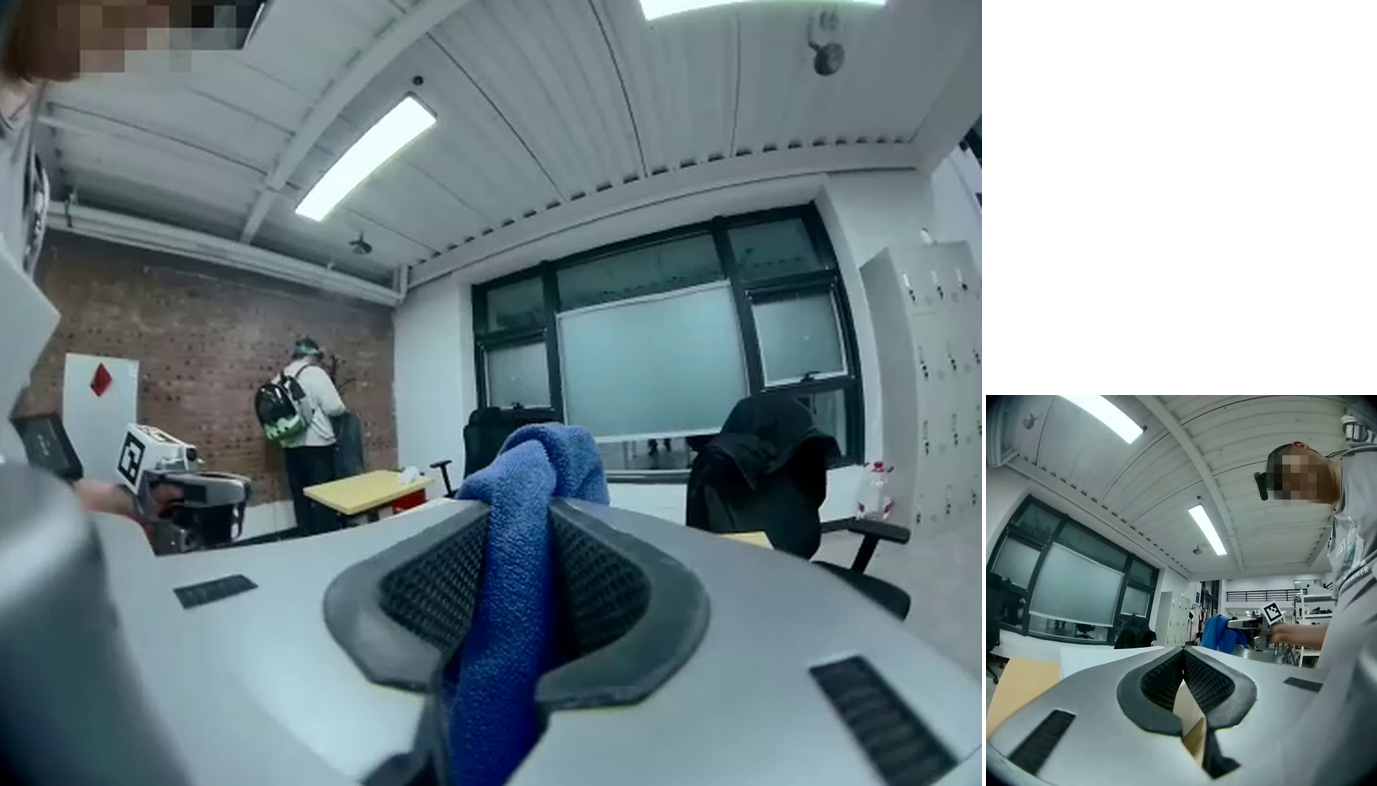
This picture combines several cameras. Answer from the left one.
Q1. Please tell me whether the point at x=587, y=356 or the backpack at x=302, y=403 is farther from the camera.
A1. point at x=587, y=356

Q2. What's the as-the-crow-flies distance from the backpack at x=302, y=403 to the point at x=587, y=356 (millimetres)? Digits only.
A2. 2521

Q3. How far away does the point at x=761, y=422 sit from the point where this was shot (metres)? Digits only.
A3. 0.709

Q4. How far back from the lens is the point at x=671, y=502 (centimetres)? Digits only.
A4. 192.0

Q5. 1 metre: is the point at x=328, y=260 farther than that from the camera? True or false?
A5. True.

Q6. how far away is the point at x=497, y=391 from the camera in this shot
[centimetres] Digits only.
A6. 320.6

